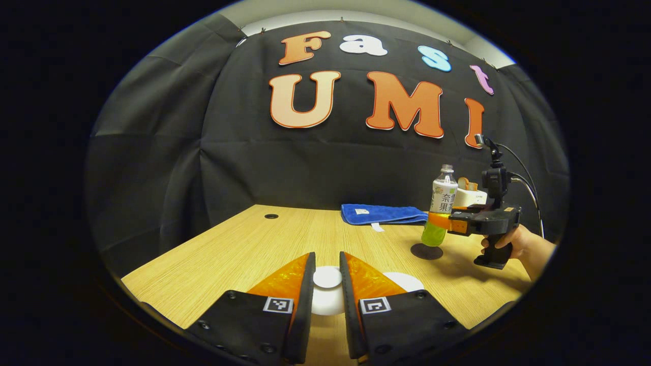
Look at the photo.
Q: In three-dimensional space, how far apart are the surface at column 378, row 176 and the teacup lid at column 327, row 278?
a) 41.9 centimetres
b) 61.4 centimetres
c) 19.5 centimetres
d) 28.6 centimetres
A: b) 61.4 centimetres
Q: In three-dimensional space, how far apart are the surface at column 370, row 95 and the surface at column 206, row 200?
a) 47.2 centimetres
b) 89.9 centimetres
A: b) 89.9 centimetres
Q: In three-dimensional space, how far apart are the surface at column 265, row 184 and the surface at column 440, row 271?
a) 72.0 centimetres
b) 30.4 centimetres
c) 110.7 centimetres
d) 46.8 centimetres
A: a) 72.0 centimetres
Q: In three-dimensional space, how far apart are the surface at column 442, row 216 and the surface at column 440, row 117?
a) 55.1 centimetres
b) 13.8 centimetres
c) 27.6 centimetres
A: a) 55.1 centimetres
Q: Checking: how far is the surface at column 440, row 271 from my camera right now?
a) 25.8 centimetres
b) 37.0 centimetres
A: a) 25.8 centimetres
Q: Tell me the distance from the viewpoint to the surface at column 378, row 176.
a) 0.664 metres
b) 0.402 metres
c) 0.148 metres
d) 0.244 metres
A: a) 0.664 metres
